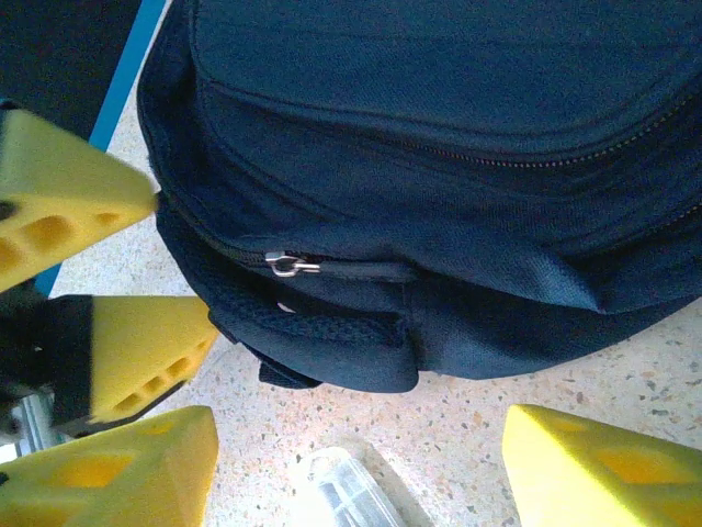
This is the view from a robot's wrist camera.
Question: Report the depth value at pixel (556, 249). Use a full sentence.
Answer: The z-distance from the camera to pixel (556, 249) is 0.112 metres.

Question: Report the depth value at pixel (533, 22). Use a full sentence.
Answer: The z-distance from the camera to pixel (533, 22) is 0.102 metres.

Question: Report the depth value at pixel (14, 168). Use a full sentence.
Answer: The z-distance from the camera to pixel (14, 168) is 0.101 metres.

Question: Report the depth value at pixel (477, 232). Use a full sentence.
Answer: The z-distance from the camera to pixel (477, 232) is 0.115 metres.

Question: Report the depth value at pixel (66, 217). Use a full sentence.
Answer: The z-distance from the camera to pixel (66, 217) is 0.110 metres.

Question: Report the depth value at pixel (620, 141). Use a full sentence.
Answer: The z-distance from the camera to pixel (620, 141) is 0.096 metres.

